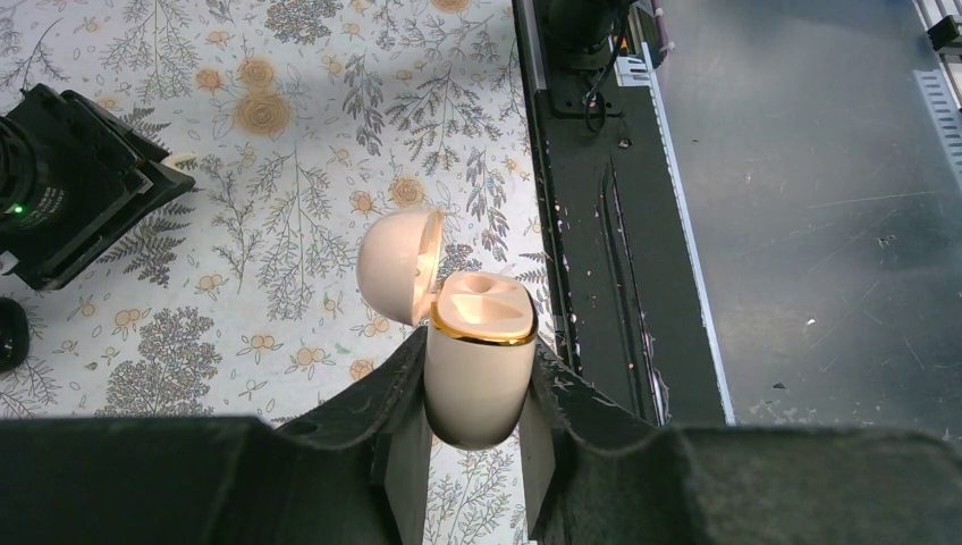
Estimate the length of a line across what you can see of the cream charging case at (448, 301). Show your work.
Real span ~ 5.0 cm
Edge pixels: (401, 210), (514, 426)
Span in pixels = sqrt((514 - 401)**2 + (426 - 210)**2) = 244 px
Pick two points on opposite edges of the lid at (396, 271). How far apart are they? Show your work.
Real span ~ 2.2 cm
Edge pixels: (389, 318), (406, 208)
Span in pixels = sqrt((406 - 389)**2 + (318 - 208)**2) = 111 px
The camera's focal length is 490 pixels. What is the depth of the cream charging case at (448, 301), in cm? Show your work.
Distance = focal length * real span / span in pixels = 490 * 5.0 / 244 = 10.0 cm
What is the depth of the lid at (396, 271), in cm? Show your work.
Distance = focal length * real span / span in pixels = 490 * 2.2 / 111 = 9.7 cm
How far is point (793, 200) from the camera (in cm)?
48.1
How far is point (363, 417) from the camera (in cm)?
8.0
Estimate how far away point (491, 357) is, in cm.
9.1
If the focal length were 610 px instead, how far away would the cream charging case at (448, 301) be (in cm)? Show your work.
Distance = focal length * real span / span in pixels = 610 * 5.0 / 244 = 12.5 cm
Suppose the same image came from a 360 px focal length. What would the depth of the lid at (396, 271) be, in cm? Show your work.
Distance = focal length * real span / span in pixels = 360 * 2.2 / 111 = 7.1 cm
